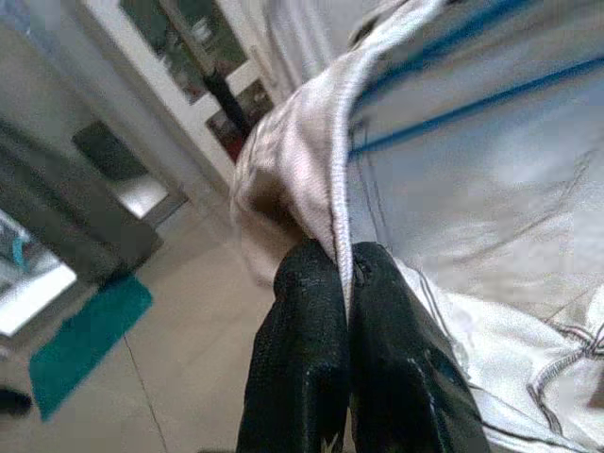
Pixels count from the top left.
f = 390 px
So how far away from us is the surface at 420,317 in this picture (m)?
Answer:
It's 0.066 meters away.
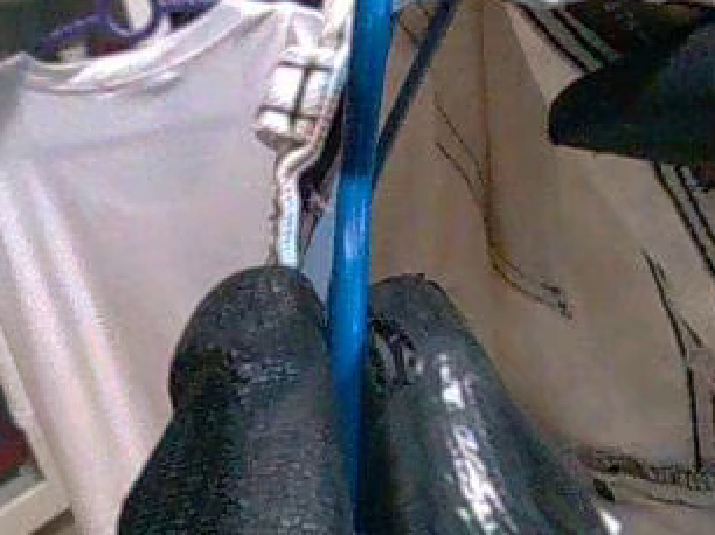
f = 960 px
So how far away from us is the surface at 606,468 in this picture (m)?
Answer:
It's 0.218 meters away.
